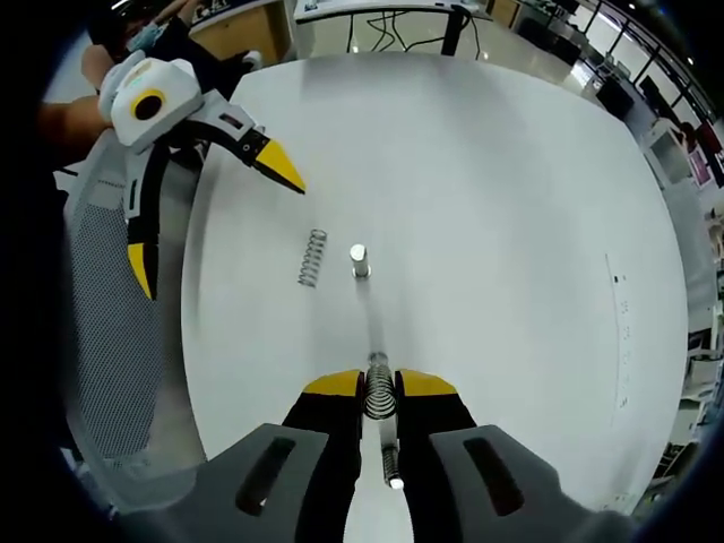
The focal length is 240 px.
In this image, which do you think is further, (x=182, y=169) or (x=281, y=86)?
(x=281, y=86)

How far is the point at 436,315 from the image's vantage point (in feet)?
0.664

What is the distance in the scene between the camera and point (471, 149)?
0.252 metres

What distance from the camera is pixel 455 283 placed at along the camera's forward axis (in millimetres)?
210

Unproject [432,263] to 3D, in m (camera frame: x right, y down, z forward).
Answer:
(0.057, -0.005, 0.215)

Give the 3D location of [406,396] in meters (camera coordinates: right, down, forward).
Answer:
(0.014, 0.049, 0.082)

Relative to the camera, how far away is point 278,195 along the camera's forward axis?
235 millimetres

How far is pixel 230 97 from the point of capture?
0.979ft

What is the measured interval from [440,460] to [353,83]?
1.367 feet

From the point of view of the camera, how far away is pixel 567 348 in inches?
7.45

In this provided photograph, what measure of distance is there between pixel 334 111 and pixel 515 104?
0.310 meters

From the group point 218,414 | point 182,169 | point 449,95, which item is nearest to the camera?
point 218,414

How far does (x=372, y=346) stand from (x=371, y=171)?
0.175 m

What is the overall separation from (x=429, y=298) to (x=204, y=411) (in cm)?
26.3

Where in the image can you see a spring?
(380, 390)

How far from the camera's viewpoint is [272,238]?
0.222 meters

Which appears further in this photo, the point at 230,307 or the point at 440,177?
the point at 440,177

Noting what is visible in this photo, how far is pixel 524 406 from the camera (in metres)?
0.176
